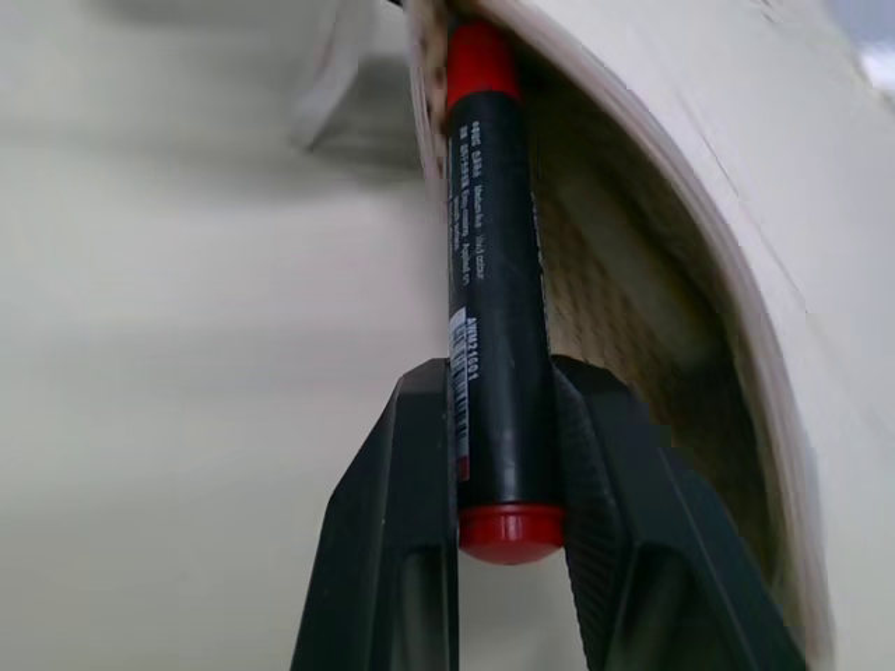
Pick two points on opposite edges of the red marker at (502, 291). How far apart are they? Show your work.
Actual size ≈ 1.7 cm
Opposite edges: (449, 295), (541, 289)
Apparent size = √((541 - 449)² + (295 - 289)²) = 92 px
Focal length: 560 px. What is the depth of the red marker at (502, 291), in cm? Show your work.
Depth = focal length · actual size / apparent size = 560 · 1.7 / 92 = 10.3 cm
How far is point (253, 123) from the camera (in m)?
0.155
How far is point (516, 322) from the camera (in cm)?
9.4
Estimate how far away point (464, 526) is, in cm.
8.0
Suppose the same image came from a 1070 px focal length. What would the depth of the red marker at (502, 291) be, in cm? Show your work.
Depth = focal length · actual size / apparent size = 1070 · 1.7 / 92 = 19.8 cm
